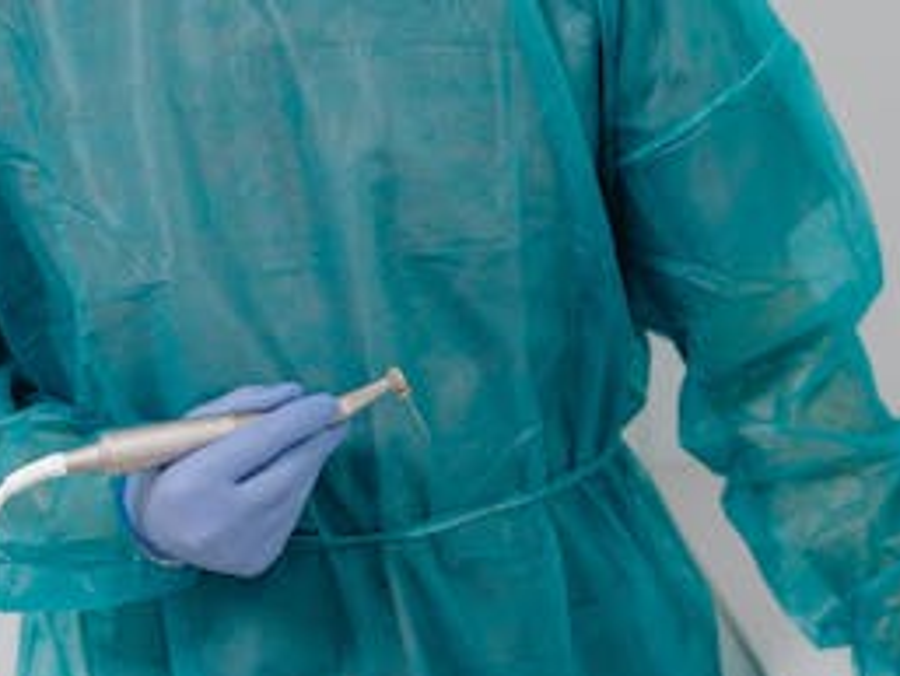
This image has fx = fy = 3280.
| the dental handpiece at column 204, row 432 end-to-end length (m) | 0.18 |
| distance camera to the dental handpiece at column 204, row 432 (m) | 1.71 |
